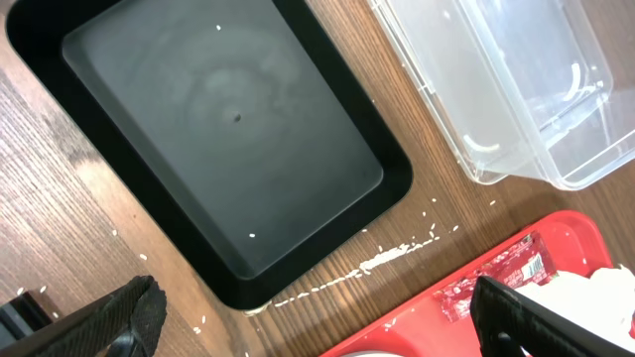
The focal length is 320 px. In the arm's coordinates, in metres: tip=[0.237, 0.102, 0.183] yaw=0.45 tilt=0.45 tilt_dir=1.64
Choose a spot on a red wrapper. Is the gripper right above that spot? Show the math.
Red wrapper: pixel (521, 266)
Going straight down, the gripper lands at: (278, 207)
Offset right in the picture ≈ 0.248 m
Offset up in the picture ≈ -0.063 m
Picture right, in the arm's axes = (cos(yaw), sin(yaw)) = (cos(0.45), sin(0.45)) = (0.900, 0.435)
Picture up, in the arm's axes = (-sin(yaw), cos(yaw)) = (-0.435, 0.900)
Move = offset right × picture right + offset up × picture up = 0.248 × (0.900, 0.435) + (-0.063) × (-0.435, 0.900) = (0.251, 0.051) m
New position = tip + move = (0.237, 0.102) + (0.251, 0.051) = (0.488, 0.153) m
Distance to move = √(0.251² + 0.051²) = 0.256 m
Lined up (within 0.02 m)? 0.256 ≥ 0.02, so no
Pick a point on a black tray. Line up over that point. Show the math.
Black tray: pixel (208, 90)
Going straight down, the gripper lands at: (278, 207)
Offset right in the picture ≈ -0.060 m
Offset up in the picture ≈ 0.101 m
Picture right, in the arm's axes = (cos(yaw), sin(yaw)) = (cos(0.45), sin(0.45)) = (0.900, 0.435)
Picture up, in the arm's axes = (-sin(yaw), cos(yaw)) = (-0.435, 0.900)
Move = offset right × picture right + offset up × picture up = -0.060 × (0.900, 0.435) + 0.101 × (-0.435, 0.900) = (-0.098, 0.065) m
New position = tip + move = (0.237, 0.102) + (-0.098, 0.065) = (0.139, 0.167) m
Distance to move = √((-0.098)² + 0.065²) = 0.118 m
Already lined up (within 0.02 m)? 0.118 ≥ 0.02, so no
